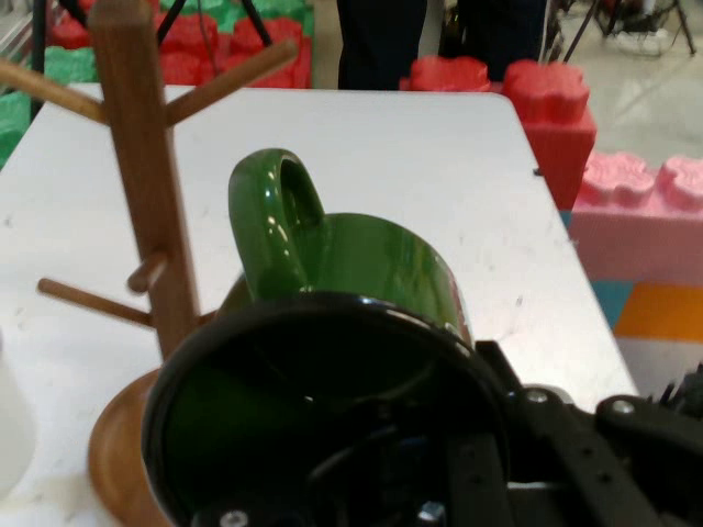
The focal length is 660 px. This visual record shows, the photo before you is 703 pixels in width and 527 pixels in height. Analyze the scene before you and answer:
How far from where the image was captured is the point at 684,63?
2.425 meters

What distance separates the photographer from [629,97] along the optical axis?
2227 millimetres

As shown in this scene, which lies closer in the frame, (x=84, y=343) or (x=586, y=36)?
(x=84, y=343)

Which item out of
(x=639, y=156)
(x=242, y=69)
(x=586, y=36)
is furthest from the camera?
(x=586, y=36)

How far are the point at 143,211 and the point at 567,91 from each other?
34.08 inches

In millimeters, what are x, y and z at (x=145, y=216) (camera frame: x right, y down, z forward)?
(-95, -22, 309)

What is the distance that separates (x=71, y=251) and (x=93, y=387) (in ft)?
0.573

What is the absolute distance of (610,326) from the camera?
1.326 metres

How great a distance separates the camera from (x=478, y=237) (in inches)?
26.40

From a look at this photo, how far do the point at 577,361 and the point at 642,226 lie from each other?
69.6 cm

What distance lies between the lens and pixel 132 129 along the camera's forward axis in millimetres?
277

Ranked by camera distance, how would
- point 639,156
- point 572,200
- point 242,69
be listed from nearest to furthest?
point 242,69
point 572,200
point 639,156

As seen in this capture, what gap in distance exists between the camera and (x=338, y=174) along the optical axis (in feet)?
2.475

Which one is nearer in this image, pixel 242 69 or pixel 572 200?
pixel 242 69

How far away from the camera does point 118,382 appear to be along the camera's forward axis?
52.3 centimetres

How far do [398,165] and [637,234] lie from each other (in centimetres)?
59.5

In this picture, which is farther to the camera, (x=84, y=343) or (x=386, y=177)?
(x=386, y=177)

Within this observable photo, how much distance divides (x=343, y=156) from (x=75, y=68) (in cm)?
51.2

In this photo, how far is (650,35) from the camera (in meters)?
2.504

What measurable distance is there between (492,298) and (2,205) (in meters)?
0.504

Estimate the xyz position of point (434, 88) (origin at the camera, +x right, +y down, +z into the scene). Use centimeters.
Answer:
(12.7, -27.0, 102.8)

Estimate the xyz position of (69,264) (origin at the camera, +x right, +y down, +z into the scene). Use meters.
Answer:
(-0.263, 0.001, 0.626)

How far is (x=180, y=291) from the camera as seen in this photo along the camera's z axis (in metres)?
0.345
